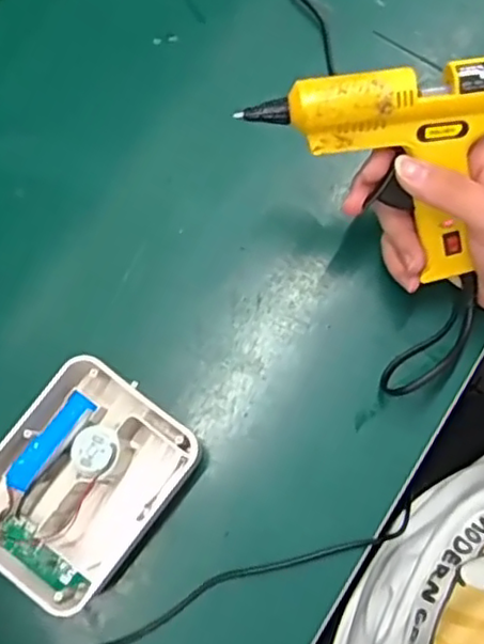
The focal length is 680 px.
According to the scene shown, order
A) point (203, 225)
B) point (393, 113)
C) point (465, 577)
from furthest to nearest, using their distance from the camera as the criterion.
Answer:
point (203, 225), point (465, 577), point (393, 113)

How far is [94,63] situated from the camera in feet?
1.70

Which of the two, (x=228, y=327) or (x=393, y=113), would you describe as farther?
(x=228, y=327)

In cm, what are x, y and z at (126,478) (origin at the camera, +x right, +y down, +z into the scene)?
(-7.3, 10.0, 43.2)

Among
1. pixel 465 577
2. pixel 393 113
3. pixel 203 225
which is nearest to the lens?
pixel 393 113

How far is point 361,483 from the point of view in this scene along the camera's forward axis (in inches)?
17.03

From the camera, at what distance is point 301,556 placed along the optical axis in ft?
1.39

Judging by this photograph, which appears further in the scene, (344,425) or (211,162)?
(211,162)

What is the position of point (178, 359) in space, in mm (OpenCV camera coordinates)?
(-42, 26, 460)

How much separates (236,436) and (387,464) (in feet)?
0.33

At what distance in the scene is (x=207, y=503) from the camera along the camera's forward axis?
434 millimetres

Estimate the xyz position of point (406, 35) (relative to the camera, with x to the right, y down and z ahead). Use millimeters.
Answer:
(124, -215, 511)

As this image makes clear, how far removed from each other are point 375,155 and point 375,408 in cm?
16.3

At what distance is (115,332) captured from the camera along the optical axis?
469mm

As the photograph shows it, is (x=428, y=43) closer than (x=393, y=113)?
No

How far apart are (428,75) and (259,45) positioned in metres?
0.13

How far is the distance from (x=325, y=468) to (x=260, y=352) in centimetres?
8.7

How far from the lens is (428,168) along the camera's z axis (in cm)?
38.0

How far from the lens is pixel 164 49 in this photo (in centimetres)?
51.5

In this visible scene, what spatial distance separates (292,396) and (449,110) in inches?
7.87

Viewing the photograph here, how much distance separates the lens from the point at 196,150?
1.635 ft

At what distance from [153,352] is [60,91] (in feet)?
0.68

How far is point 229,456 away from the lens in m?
0.44
